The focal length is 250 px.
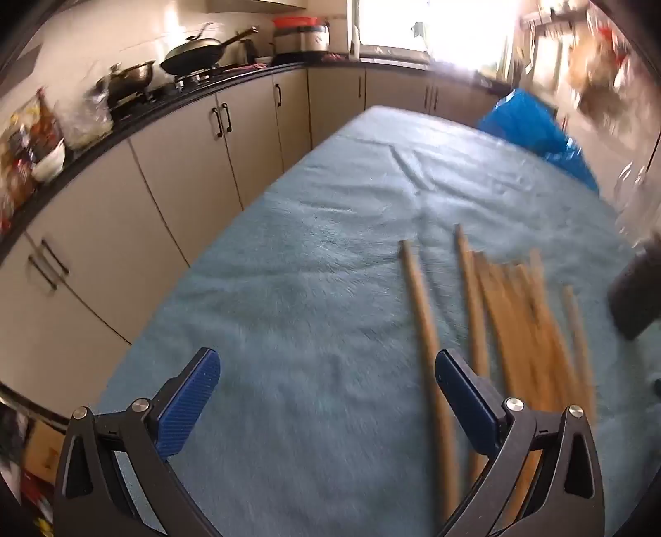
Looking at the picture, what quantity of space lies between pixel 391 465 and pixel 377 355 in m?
0.061

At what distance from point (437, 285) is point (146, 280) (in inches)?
35.15

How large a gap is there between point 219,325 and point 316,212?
0.119 metres

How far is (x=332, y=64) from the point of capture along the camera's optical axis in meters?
1.076

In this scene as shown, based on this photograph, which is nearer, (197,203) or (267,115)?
(197,203)

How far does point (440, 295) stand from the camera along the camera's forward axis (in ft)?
0.518

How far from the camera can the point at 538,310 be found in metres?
0.141

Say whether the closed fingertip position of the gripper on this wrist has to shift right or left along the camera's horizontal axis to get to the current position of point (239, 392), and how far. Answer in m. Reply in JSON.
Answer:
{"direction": "left", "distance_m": 0.045}

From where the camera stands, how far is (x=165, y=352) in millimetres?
124

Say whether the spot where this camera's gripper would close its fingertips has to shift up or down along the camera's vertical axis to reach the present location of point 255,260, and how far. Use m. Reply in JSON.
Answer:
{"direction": "up", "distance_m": 0.046}

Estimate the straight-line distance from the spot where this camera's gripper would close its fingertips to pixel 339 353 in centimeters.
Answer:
0.9

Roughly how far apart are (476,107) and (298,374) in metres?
1.496

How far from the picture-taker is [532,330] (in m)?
0.133

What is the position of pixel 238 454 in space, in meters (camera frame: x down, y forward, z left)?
(0.085, 0.094, 0.043)

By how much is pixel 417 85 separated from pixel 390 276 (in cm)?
139.1

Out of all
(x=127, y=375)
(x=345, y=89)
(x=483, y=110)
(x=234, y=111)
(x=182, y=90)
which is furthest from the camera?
(x=345, y=89)

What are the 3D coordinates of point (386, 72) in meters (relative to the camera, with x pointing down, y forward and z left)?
(-1.101, 1.016, -0.316)

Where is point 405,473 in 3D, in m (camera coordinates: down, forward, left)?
(0.094, 0.090, -0.036)

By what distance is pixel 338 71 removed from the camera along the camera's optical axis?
1.100 metres

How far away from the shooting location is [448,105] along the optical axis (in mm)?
1021

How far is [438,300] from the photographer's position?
0.155m

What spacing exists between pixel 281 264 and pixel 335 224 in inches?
2.27

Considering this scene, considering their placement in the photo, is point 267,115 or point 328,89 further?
point 328,89

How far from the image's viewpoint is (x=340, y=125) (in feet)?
4.522

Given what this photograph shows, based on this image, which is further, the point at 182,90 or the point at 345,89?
the point at 345,89

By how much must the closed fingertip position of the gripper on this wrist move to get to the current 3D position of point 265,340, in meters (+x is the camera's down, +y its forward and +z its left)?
(0.001, 0.003, 0.034)

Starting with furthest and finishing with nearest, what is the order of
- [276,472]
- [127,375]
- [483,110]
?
[483,110] > [127,375] > [276,472]
